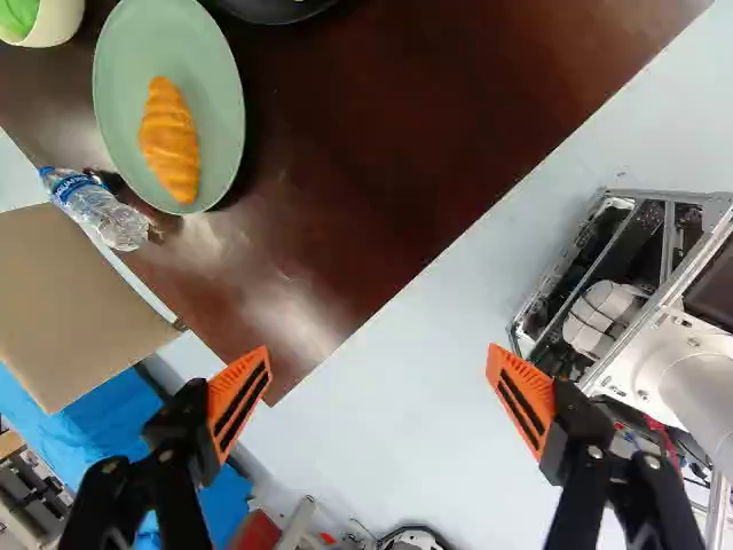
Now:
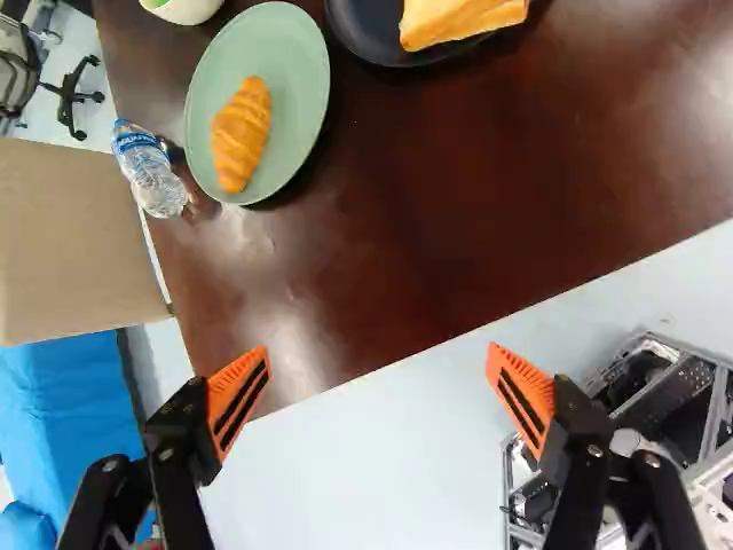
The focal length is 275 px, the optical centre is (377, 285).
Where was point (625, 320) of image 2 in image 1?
[586, 185]
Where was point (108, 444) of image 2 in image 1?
hidden
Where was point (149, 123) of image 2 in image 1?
[71, 160]
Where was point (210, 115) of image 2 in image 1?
[131, 133]
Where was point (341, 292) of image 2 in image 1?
[327, 257]
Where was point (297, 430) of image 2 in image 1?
[333, 384]
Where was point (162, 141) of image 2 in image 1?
[93, 174]
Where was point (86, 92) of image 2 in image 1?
out of view
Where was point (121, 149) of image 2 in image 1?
[62, 199]
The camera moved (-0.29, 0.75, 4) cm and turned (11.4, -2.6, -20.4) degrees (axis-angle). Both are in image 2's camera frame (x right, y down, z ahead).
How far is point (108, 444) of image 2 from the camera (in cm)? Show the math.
Match in image 1: hidden, so can't triangulate
Depth: about 137.5 cm
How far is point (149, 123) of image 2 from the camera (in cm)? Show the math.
Match in image 1: (71, 160)
Lens distortion: too large to triangulate
Depth: about 47.3 cm
